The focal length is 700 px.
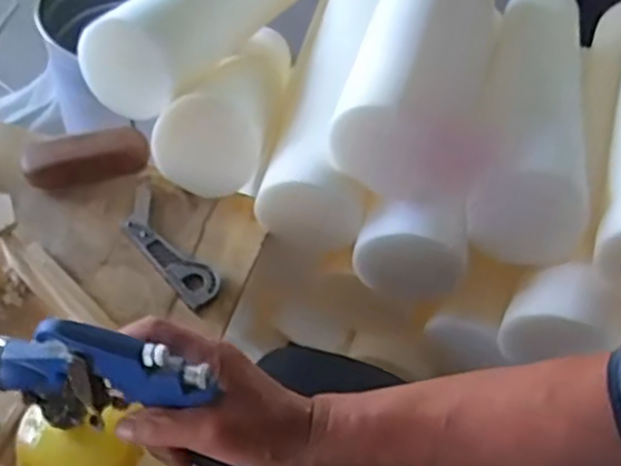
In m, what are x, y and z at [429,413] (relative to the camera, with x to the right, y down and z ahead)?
(0.076, 0.115, 0.450)

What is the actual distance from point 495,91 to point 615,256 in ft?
1.787

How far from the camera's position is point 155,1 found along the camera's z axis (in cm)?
81.6

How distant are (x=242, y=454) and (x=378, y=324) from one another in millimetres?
545

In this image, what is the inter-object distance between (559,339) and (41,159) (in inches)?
25.60

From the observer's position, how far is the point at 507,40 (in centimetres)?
118.4

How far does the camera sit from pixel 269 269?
0.938 m

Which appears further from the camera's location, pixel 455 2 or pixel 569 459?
pixel 455 2

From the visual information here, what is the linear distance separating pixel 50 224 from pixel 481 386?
0.577 meters

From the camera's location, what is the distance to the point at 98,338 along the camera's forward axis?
39.5 centimetres

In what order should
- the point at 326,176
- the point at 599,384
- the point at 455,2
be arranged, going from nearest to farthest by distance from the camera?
the point at 599,384, the point at 326,176, the point at 455,2

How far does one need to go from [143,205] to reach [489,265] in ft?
1.391

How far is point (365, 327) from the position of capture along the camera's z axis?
975mm

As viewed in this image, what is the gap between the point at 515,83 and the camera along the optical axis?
1211mm

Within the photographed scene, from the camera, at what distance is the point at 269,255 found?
91.3 centimetres

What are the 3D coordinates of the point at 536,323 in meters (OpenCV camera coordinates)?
(0.244, 0.098, 0.765)

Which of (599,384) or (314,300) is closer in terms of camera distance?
(599,384)

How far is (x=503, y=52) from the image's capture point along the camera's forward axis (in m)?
1.190

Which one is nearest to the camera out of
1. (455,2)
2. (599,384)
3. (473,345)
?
(599,384)

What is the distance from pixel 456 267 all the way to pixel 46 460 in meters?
0.500

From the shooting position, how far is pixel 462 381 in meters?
0.461

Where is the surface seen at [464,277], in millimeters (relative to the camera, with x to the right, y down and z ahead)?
(180, 51, 825)
